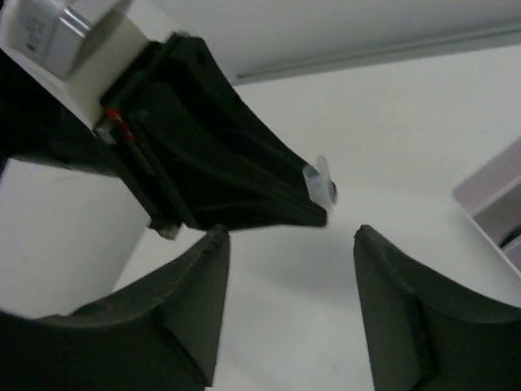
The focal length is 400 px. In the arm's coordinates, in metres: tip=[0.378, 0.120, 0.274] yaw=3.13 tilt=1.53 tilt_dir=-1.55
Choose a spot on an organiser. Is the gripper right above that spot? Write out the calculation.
Organiser: pixel (501, 198)
Spot straight below the gripper: (499, 372)
Error right in the picture: about 0.058 m
Error up in the picture: about 0.102 m
Picture right, in the arm's axes = (cos(yaw), sin(yaw)) = (cos(3.13), sin(3.13)) = (-1.000, 0.012)
Picture up, in the arm's axes = (-sin(yaw), cos(yaw)) = (-0.012, -1.000)
Move = error right * picture right + error up * picture up = 0.058 * (-1.000, 0.012) + 0.102 * (-0.012, -1.000) = (-0.059, -0.101) m
Goal = tip + move = (0.378, 0.120) + (-0.059, -0.101) = (0.319, 0.019) m
Length of the move = sqrt((-0.059)^2 + (-0.101)^2) = 0.117 m
Lined up (within 0.02 m)? 0.117 >= 0.02, so no
